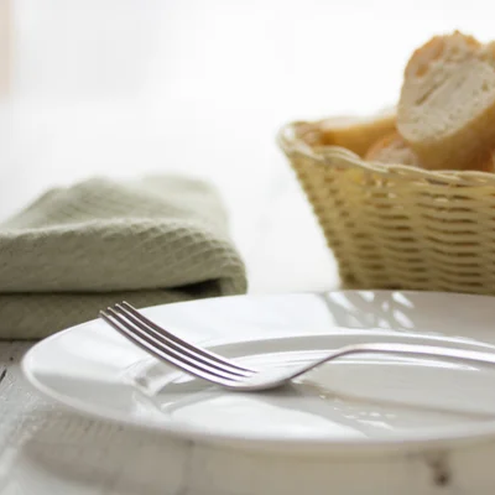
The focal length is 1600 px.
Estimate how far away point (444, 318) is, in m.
0.718
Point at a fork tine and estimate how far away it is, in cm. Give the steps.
Location: (165, 349)
Edge pixels: (100, 314), (230, 384)
Apparent size = sqrt((230 - 100)**2 + (384 - 314)**2) = 148 px
Physical size ~ 5.9 cm
Distance from the camera = focal length * physical size / apparent size = 1600 * 5.9 / 148 = 63.8 cm
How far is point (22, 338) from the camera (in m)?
0.753
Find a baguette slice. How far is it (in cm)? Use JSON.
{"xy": [477, 97], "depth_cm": 81.1}
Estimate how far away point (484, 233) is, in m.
0.762
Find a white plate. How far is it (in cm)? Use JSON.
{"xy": [349, 380], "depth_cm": 64.3}
